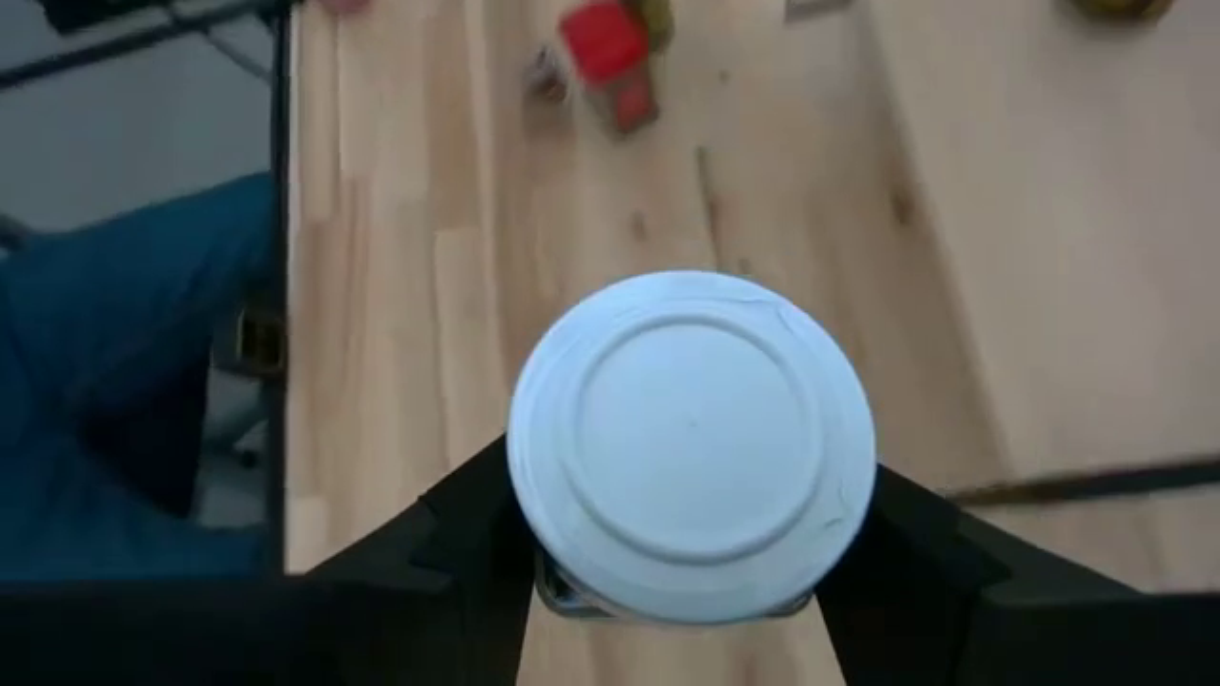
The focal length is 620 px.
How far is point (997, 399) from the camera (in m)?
0.264
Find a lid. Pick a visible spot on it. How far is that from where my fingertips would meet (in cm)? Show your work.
Where the fingertips would meet: at (672, 453), depth ~ 10.9 cm
Lid: at (692, 448), depth ~ 7.1 cm
Forward = object depth - fingertip depth = 7.1 - 10.9 = -3.8 cm
Right of the fingertips ~ -0.1 cm
Down from the fingertips ~ -0.7 cm
Straight-line distance = sqrt(forward**2 + right**2 + down**2) = sqrt((-3.8)**2 + (-0.1)**2 + (-0.7)**2) = 3.9 cm
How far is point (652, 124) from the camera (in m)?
0.502
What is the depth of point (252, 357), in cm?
48.1
